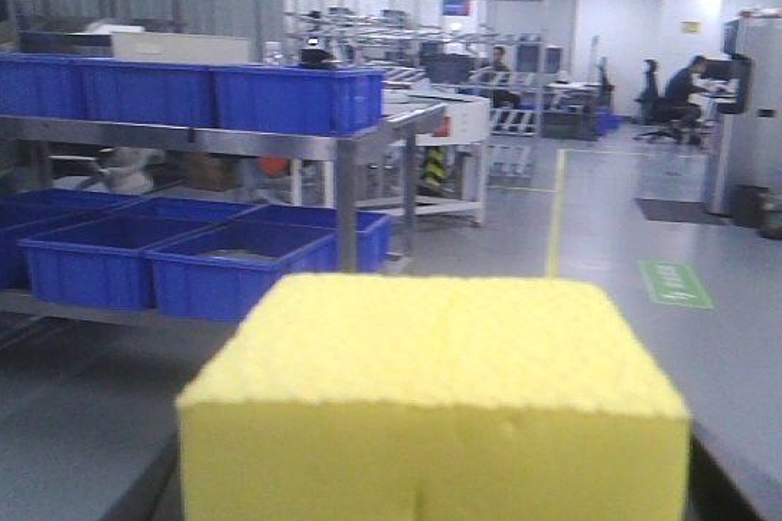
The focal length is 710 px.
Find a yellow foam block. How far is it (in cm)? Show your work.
Pixel: (432, 451)
Opposite edges: (181, 455), (688, 455)
Apparent size = 688 - 181 = 507 px
Real size ≈ 5.1 cm
Depth = focal length × real size / apparent size = 710 × 5.1 / 507 = 7.1 cm
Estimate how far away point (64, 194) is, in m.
2.54
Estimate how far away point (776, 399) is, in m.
2.33
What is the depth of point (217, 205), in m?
2.45
